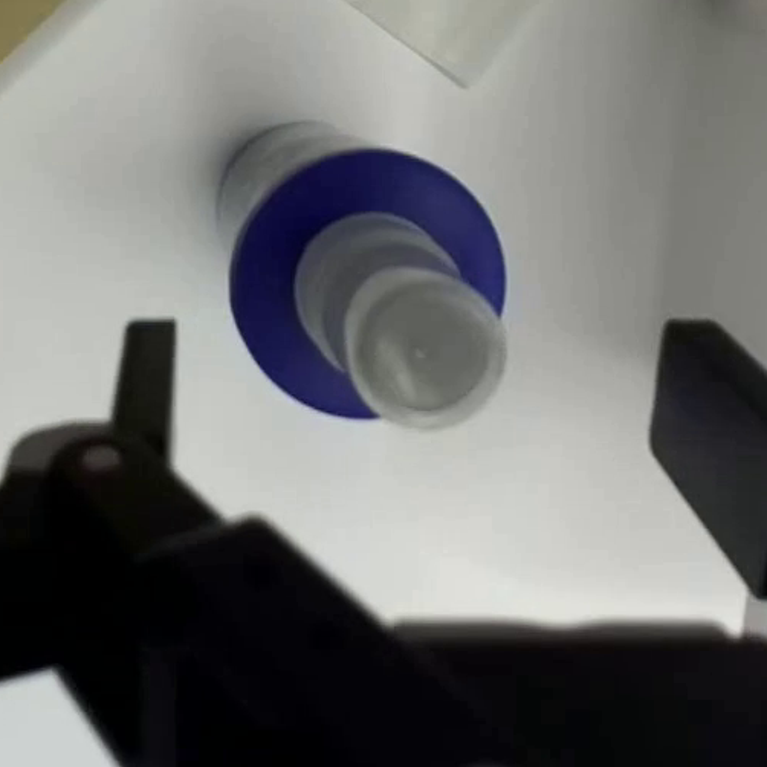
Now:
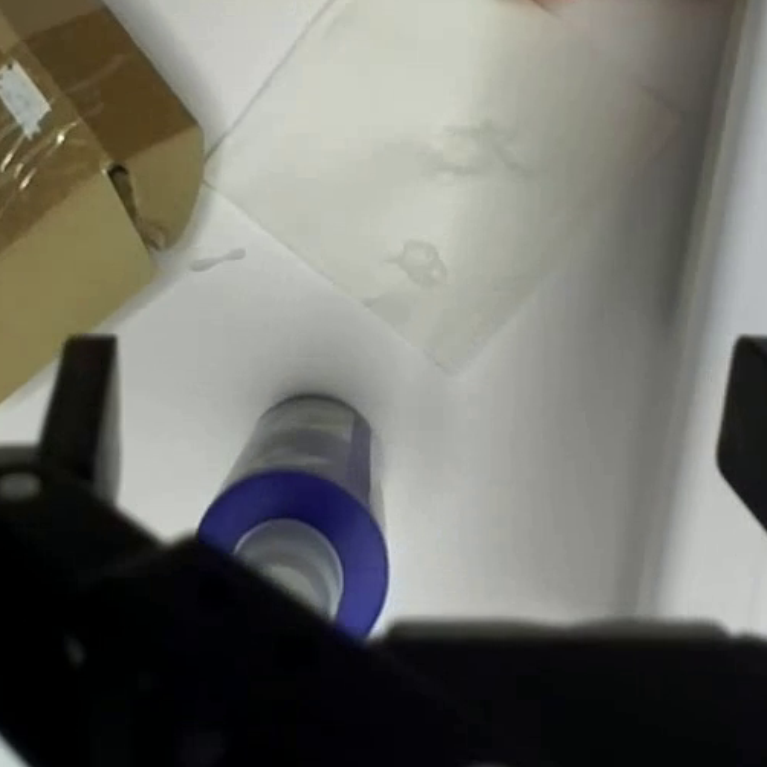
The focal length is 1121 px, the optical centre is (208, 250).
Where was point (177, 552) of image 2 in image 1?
on the gripper
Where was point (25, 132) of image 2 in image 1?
out of view
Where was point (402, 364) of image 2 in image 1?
[403, 78]
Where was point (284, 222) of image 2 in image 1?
out of view
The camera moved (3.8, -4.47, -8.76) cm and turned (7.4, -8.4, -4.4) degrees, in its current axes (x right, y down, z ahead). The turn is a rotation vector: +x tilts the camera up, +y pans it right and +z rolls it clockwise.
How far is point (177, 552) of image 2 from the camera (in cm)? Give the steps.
In image 1: it moves with the camera, so can't triangulate
Estimated depth ≈ 9.7 cm
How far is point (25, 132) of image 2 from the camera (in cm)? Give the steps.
In image 1: out of view, so can't triangulate
Estimated depth ≈ 37.2 cm
